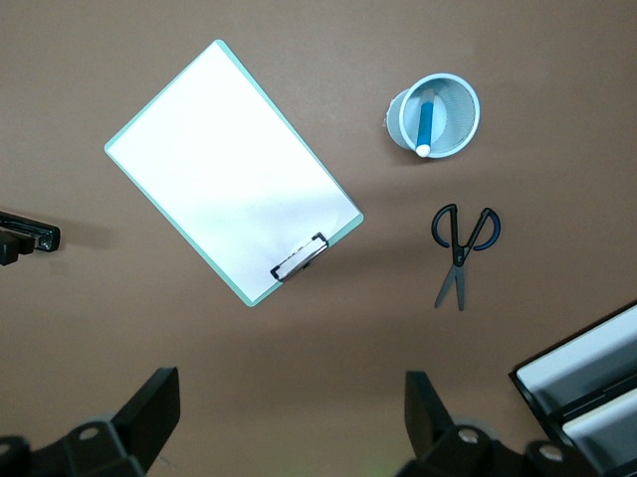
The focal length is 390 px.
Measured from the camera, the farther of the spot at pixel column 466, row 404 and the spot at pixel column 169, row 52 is the spot at pixel column 466, row 404.
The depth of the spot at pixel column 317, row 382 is 0.618 meters.
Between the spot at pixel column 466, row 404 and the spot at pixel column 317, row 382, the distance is 0.247 meters.
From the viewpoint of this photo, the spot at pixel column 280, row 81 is 0.508 meters away.
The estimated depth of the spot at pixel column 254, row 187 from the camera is 0.540 meters.
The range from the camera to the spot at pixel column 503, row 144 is 0.524 meters.
